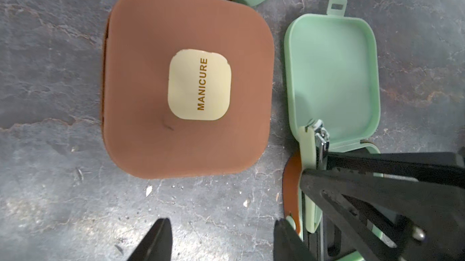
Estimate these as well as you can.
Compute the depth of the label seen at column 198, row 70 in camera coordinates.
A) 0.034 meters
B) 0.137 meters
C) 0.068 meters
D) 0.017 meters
B)
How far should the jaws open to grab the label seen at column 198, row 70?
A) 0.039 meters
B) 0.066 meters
A)
